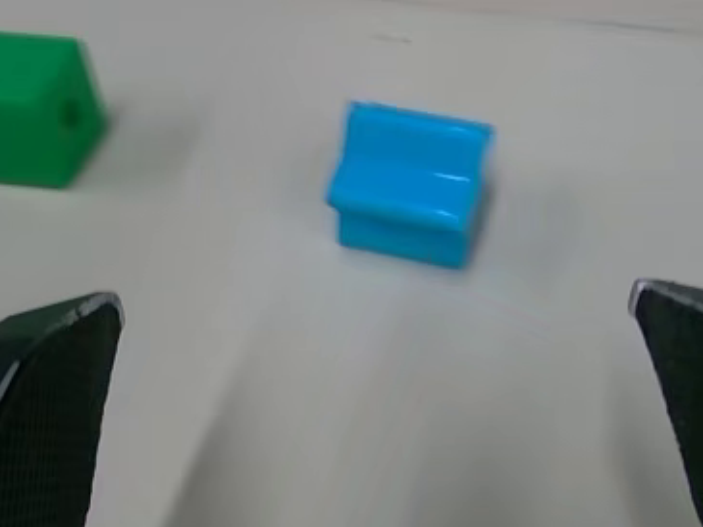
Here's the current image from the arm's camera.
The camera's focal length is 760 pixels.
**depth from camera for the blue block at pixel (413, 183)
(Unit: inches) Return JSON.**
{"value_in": 6.4}

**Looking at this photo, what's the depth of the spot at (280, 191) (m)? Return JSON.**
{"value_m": 0.191}

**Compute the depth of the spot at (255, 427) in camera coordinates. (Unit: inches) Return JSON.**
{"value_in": 5.8}

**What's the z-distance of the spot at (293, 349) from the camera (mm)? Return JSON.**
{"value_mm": 160}

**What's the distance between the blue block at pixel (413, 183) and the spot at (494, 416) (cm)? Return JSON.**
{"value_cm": 5.1}

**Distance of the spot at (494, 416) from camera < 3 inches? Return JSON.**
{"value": false}

